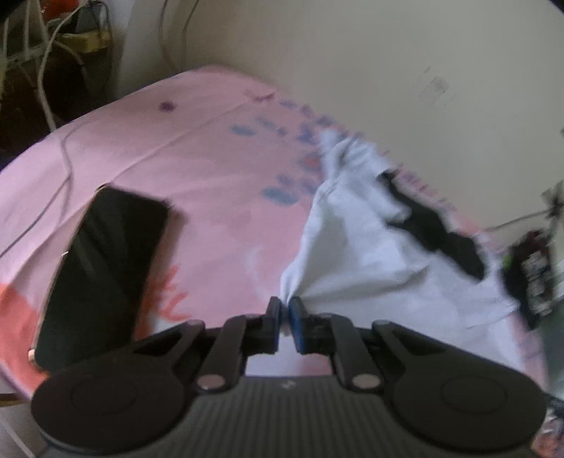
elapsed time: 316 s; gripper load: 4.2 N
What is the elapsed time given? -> 316 s
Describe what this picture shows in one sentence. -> A black gripper holds part of a pale blue-grey cloth over a pink flowered sheet, with a black phone lying to the left and a pale wall behind.
Which one is more distant from the lens: pixel (399, 210) or the pink bed sheet at (197, 169)? -> pixel (399, 210)
Tell me how much more distant the cream wall at (353, 63) is than the black phone at (102, 261). In centimetres, please. Just the number. -> 24.8
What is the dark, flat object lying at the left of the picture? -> It looks like a black phone.
From the viewpoint of this shot, is pixel (313, 40) under 70 cm away? (Y/N) -> Y
Q: distance between the pink bed sheet at (197, 169) and the black phone at (102, 261)? In centimetres, please. Just the number. -> 14.0
